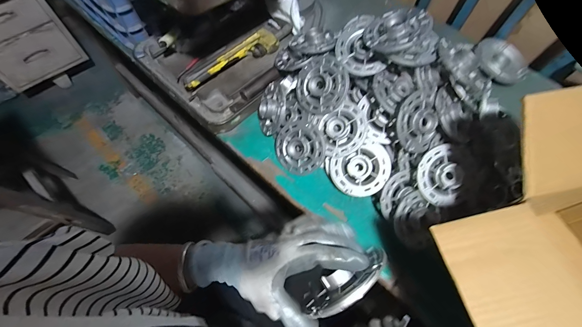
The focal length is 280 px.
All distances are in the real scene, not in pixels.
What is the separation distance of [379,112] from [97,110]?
151.7 centimetres

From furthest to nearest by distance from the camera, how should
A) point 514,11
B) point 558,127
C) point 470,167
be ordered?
1. point 514,11
2. point 470,167
3. point 558,127

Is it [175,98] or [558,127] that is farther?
[175,98]

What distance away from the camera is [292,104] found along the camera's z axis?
62.5cm

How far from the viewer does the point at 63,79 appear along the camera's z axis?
1.541 meters

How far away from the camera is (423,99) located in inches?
19.71

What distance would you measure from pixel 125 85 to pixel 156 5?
1.038 meters

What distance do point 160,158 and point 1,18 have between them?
2.655ft

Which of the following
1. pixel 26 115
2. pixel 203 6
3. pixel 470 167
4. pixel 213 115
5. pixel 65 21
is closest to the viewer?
pixel 203 6

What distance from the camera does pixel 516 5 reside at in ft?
2.370

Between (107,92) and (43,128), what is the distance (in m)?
0.341

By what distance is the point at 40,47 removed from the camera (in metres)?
1.286

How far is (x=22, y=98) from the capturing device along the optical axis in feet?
4.886

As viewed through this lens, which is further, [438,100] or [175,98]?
[175,98]

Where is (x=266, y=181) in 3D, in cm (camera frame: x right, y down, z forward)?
(-5.2, 3.7, 59.6)

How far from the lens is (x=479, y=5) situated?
85.9cm

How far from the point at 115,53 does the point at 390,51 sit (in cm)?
124.2

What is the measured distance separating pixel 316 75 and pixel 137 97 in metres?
1.310

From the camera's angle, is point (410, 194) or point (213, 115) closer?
point (410, 194)

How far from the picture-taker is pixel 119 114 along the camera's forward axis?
1475 mm

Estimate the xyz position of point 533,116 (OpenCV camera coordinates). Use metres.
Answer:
(0.296, -0.058, 0.344)

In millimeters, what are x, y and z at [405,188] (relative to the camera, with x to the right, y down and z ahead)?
(218, 47, 538)

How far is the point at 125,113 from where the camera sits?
1481mm
